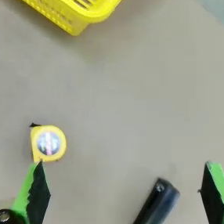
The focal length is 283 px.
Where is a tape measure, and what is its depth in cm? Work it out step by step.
Position in the image: (48, 144)
Opposite edges: (30, 143), (66, 143)
Apparent size = 66 − 30 = 36 px
Real size ≈ 5.9 cm
Distance = focal length × real size ÷ apparent size = 283 × 5.9 ÷ 36 = 46.4 cm
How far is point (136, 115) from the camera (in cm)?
51.5
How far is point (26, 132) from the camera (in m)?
0.461
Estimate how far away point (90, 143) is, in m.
0.486
